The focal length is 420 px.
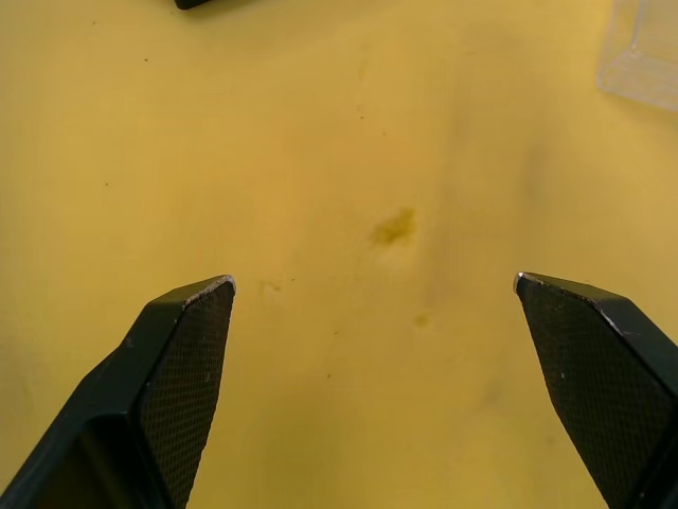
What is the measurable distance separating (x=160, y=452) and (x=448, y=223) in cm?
11.7

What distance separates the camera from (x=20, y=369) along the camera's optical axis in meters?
0.14

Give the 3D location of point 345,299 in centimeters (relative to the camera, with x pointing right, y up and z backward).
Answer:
(0.4, -1.5, -14.1)

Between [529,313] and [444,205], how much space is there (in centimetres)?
6.2

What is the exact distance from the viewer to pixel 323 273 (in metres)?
0.14

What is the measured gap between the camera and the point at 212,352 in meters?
0.09

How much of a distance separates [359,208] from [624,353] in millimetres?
100

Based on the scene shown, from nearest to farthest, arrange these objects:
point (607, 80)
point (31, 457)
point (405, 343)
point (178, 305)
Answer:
1. point (31, 457)
2. point (178, 305)
3. point (405, 343)
4. point (607, 80)

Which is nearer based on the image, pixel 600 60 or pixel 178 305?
pixel 178 305

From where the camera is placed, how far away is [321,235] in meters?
0.15

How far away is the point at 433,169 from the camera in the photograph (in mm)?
156

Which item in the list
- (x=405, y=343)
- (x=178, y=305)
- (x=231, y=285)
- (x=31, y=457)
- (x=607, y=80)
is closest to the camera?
(x=31, y=457)

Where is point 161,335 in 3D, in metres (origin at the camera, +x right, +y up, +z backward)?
(-0.028, -0.013, -0.067)

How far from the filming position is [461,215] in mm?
150

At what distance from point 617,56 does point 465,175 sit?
8.8cm

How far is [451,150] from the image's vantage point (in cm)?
15.8

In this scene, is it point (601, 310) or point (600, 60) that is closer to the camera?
point (601, 310)

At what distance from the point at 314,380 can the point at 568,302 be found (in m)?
0.08

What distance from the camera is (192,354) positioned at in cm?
7.4

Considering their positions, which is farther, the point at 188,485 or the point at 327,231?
the point at 327,231

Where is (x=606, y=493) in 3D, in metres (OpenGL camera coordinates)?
(0.047, -0.041, -0.070)

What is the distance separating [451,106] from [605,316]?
11.5 centimetres

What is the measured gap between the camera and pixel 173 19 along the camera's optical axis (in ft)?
0.57
